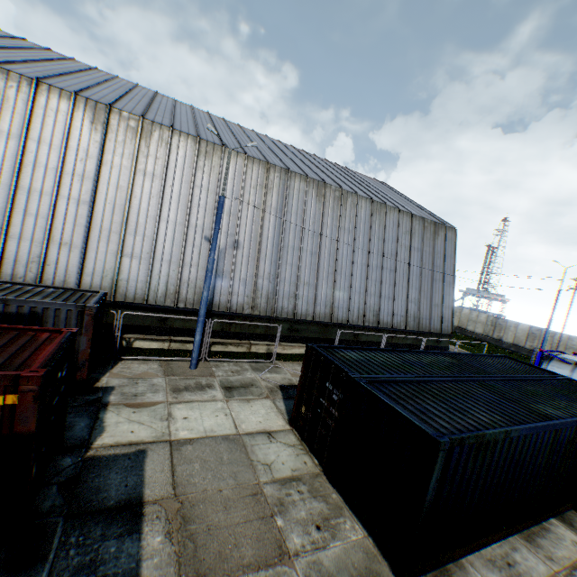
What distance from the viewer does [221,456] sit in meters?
8.03

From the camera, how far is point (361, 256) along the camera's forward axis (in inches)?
840

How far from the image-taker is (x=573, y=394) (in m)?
10.8

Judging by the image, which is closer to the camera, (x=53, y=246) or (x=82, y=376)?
(x=82, y=376)

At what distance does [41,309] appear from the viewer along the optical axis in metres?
8.78

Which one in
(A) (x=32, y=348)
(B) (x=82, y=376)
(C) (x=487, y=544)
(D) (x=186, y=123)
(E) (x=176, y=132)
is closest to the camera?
(A) (x=32, y=348)

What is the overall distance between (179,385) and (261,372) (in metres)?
4.09

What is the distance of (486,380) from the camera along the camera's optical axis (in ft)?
33.1

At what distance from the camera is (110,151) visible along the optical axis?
1440 cm

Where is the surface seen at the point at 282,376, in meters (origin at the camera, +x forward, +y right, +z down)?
(14.26, -0.29, 4.34)

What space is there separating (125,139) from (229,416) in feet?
47.1

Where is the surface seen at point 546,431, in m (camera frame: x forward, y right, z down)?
(7.23, 6.48, 3.58)

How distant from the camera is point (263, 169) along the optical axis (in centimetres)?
1812

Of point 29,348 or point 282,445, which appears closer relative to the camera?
point 29,348

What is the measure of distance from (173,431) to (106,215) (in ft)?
36.4

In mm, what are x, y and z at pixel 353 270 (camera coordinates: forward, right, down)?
(20984, 4754, -1279)

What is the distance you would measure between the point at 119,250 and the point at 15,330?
859 cm

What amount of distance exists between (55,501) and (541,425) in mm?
10995

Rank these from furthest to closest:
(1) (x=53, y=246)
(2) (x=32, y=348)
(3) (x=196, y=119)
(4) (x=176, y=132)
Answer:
(3) (x=196, y=119), (4) (x=176, y=132), (1) (x=53, y=246), (2) (x=32, y=348)

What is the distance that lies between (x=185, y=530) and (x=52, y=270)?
12.7 metres

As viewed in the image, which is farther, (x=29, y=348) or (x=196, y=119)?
(x=196, y=119)

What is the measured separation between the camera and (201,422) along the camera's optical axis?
30.7 ft

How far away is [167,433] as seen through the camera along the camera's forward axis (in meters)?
8.53
